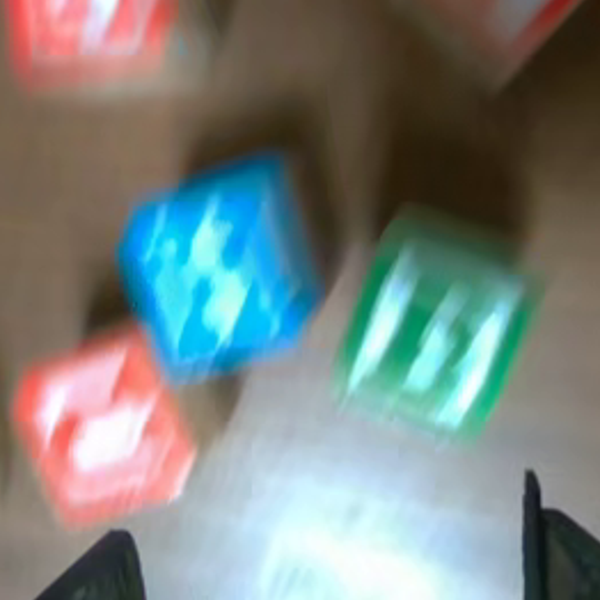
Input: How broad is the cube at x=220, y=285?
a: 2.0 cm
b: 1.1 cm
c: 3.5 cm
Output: c
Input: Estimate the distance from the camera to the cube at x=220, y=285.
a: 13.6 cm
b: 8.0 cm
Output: a
